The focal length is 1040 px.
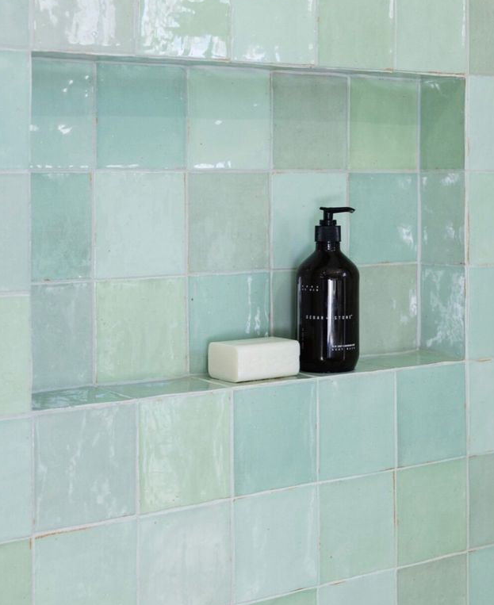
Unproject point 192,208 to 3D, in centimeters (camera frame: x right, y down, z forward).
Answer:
(-7, -12, 127)

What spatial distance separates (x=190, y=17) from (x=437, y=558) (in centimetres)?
77

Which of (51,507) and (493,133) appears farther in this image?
(493,133)

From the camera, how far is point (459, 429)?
4.56ft

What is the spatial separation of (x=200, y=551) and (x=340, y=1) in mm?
666

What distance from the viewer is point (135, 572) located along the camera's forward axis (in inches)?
44.8

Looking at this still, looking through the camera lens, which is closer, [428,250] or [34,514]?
[34,514]

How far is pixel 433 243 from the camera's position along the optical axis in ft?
4.71

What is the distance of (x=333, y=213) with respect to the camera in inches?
52.3

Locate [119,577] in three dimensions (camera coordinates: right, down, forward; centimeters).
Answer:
(-14, 30, 113)

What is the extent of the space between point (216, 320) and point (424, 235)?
344mm

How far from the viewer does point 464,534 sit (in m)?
1.41

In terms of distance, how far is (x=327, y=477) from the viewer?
1.27 metres

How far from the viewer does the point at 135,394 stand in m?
1.17

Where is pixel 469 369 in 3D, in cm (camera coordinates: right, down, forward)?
(30, 9, 139)

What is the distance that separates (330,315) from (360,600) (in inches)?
14.3

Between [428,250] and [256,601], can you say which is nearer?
[256,601]

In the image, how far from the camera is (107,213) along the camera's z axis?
3.98ft

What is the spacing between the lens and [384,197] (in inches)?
56.1

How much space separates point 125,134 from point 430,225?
465mm

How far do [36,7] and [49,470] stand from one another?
47 cm
